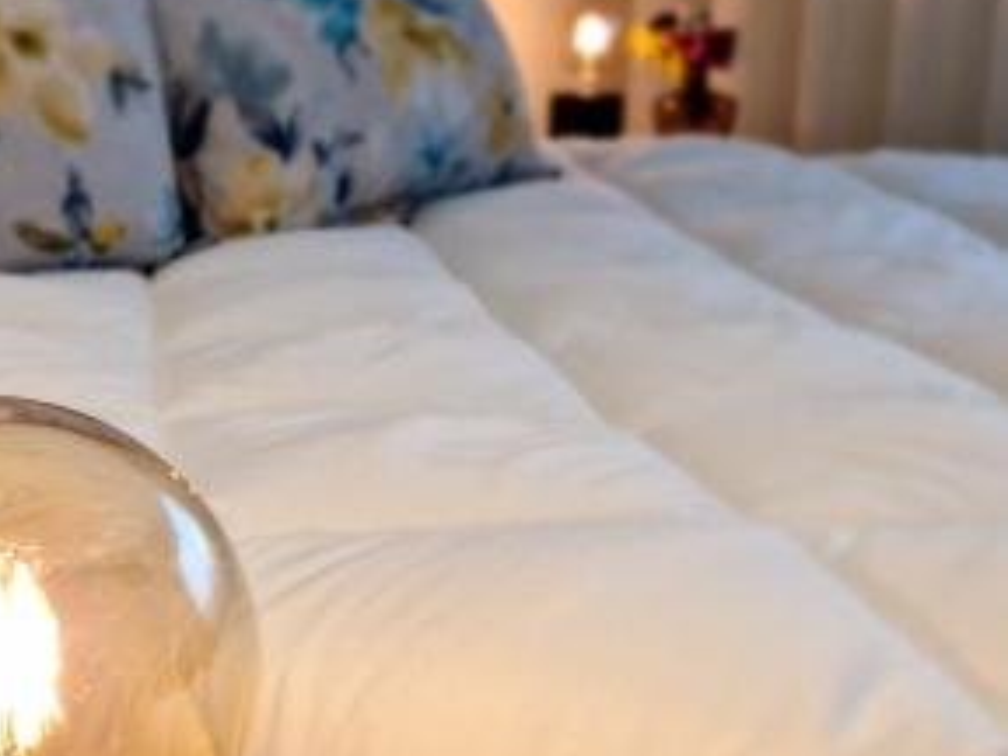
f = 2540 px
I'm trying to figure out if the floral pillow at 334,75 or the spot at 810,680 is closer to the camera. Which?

the spot at 810,680

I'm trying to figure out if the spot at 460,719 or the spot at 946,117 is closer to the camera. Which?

the spot at 460,719

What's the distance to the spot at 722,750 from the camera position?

1.57 m

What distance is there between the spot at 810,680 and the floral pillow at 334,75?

1.72 m

